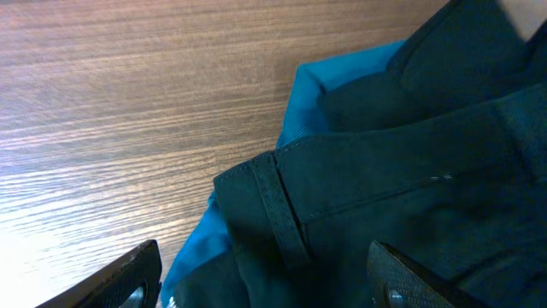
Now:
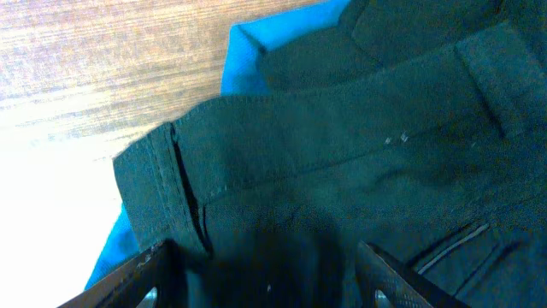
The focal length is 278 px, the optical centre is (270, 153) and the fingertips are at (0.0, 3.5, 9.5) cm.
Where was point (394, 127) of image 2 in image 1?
[440, 167]
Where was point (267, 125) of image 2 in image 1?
[346, 160]
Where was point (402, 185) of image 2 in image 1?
[446, 216]
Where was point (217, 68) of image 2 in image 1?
[279, 98]
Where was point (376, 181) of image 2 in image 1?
[426, 211]
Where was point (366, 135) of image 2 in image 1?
[417, 172]
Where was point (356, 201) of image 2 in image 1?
[412, 227]
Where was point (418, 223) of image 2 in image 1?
[459, 250]
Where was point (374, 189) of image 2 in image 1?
[425, 218]
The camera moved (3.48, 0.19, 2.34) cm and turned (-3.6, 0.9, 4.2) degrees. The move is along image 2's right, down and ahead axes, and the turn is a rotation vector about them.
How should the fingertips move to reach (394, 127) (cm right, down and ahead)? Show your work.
Match in image 1: (440, 167)
Lens distortion: small
With the camera's turn undone = (440, 167) rotated by (3.6, -0.9, -4.2) degrees = (434, 137)
Parallax in x = 434 - 394 = 40 px
Pixels from centre = 434 - 270 = 164 px
Depth = (focal length * move right - pixels from centre * move ahead) / parallax = (278 * 3.48 - 164 * 2.34) / 40 = (967.44 - 383.76) / 40 = 583.68 / 40 = 14.6 cm
Right of the camera = (x - centre x) * depth / focal length = (394 - 270) * 14.6 / 278 = 6.5 cm
Down from the camera = (y - centre y) * depth / focal length = (127 - 153) * 14.6 / 278 = -1.4 cm
From the fingertips = (right, down, depth) - fingertips = (6.5, -1.4, 14.6) - (0.0, 3.5, 9.5) = (6.5, -4.9, 5.1) cm
Would closing now pinch that exact spot? no
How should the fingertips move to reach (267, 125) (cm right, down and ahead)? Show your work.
Match in image 1: (346, 160)
Lens distortion: small
With the camera's turn undone = (346, 160) rotated by (3.6, -0.9, -4.2) degrees = (341, 137)
Parallax in x = 341 - 267 = 74 px
Pixels from centre = 341 - 270 = 71 px
Depth = (focal length * move right - pixels from centre * move ahead) / parallax = (278 * 3.48 - 71 * 2.34) / 74 = (967.44 - 166.14) / 74 = 801.3 / 74 = 10.8 cm
Right of the camera = (x - centre x) * depth / focal length = (267 - 270) * 10.8 / 278 = -0.1 cm
Down from the camera = (y - centre y) * depth / focal length = (125 - 153) * 10.8 / 278 = -1.1 cm
From the fingertips = (right, down, depth) - fingertips = (-0.1, -1.1, 10.8) - (0.0, 3.5, 9.5) = (-0.1, -4.6, 1.3) cm
Would closing now pinch that exact spot? no
